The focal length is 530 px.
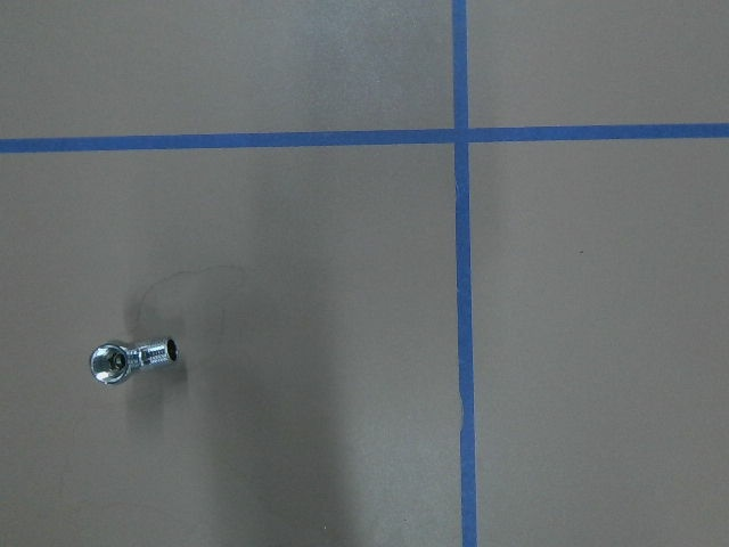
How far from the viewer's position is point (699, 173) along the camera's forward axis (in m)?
0.376

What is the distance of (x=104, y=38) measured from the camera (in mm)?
381

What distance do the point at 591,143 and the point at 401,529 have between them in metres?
0.305

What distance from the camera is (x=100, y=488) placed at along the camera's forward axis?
369 mm

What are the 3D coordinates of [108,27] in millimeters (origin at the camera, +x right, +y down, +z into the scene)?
(-186, -177, 381)

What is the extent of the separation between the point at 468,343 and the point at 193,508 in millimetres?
226

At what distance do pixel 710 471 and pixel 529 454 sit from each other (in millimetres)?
129

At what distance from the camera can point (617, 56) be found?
37.8 cm

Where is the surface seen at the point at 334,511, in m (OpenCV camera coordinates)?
(-0.022, 0.168, 0.368)

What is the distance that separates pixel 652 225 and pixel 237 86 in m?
0.314

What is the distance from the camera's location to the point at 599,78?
14.88 inches

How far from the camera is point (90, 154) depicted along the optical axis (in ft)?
1.241

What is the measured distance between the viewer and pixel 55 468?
0.370 meters

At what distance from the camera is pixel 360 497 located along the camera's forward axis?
0.369m

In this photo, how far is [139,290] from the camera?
37.5cm

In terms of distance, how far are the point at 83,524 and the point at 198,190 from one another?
0.249 meters

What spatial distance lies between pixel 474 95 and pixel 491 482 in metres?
0.276

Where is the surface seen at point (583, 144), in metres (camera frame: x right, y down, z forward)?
(0.157, -0.092, 0.377)
